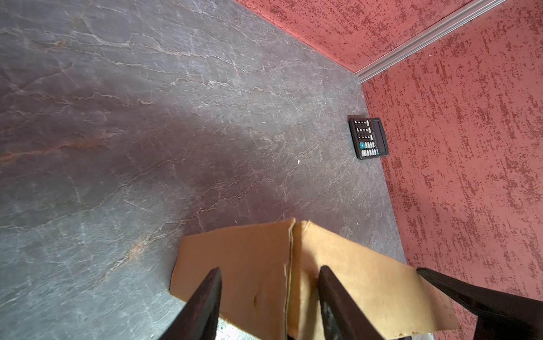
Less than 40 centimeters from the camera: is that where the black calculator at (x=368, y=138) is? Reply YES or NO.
NO
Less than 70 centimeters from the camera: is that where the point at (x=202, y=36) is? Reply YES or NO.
YES
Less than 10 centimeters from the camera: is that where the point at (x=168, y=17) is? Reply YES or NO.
NO
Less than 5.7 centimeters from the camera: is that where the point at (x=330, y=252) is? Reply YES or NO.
NO
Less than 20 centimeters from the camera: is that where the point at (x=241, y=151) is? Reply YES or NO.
NO
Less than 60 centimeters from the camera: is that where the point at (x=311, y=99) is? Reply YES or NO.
YES
